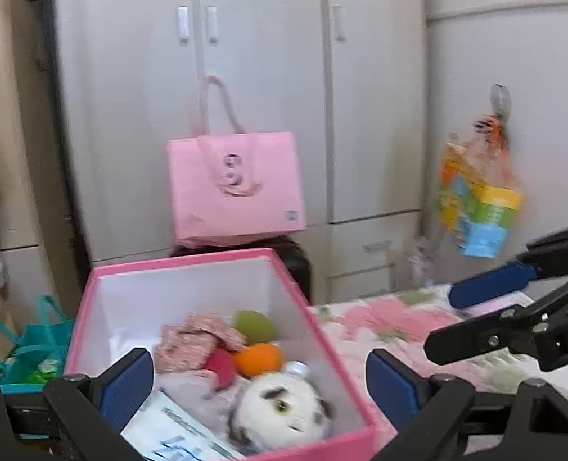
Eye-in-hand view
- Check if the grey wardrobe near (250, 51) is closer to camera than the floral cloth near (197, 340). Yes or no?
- No
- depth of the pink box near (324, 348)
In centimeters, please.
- 32.3 centimeters
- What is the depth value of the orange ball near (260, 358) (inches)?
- 16.6 inches
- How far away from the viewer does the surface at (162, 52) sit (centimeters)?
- 94.4 centimeters
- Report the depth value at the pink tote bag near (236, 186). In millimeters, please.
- 1005 millimeters
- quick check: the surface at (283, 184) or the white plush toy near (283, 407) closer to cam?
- The white plush toy near (283, 407)
